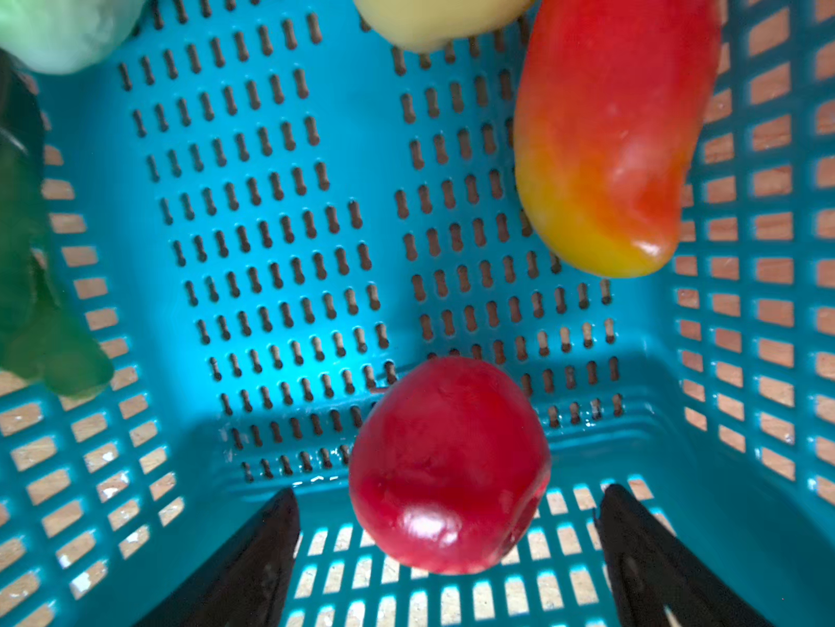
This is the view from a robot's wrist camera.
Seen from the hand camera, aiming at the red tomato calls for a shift up.
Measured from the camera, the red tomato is 90 mm away.
